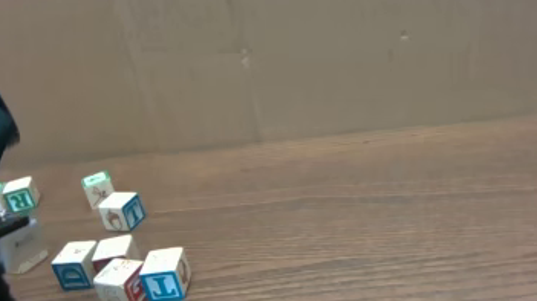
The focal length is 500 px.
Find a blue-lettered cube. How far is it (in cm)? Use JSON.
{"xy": [164, 272], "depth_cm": 38.5}
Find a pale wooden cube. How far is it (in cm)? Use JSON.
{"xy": [121, 294], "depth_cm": 38.6}
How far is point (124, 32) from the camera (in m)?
0.62
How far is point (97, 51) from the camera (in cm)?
64.4
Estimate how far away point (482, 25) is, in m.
0.55
